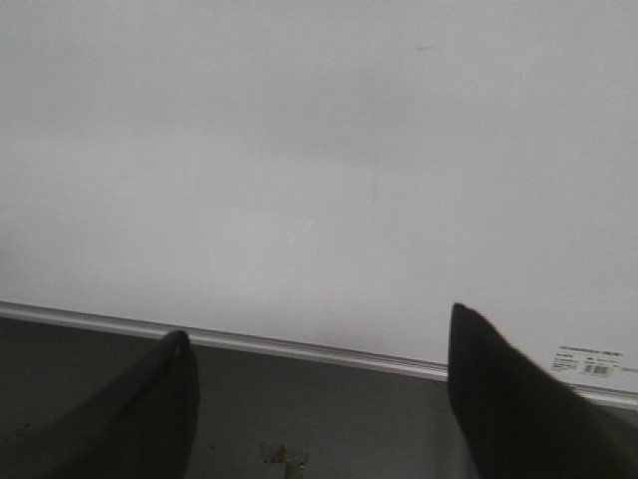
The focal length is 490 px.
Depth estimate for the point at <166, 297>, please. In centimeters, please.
41.3 centimeters
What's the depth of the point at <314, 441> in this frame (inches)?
41.6 inches
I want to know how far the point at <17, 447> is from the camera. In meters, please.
0.070 meters
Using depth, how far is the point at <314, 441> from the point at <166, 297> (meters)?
0.767 meters
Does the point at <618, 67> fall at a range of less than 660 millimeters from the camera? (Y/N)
Y
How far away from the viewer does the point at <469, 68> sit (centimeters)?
29.0 centimeters
